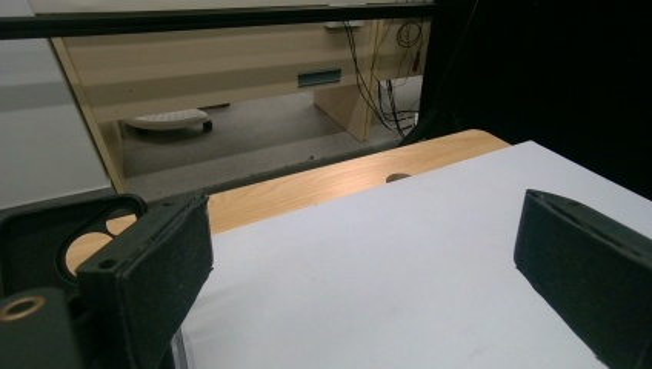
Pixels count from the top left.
I want to know how far point (x=342, y=205) is from the camera.
Answer:
396 mm
I want to know how far point (x=268, y=106) is from the camera.
Answer:
2150 mm
I want to know how far point (x=371, y=177) is from the camera.
Answer:
484 mm
I want to know how far point (x=217, y=217) is from the camera.
Answer:
398 mm
I want to know how far point (x=471, y=23) is from the camera.
Answer:
1246 mm
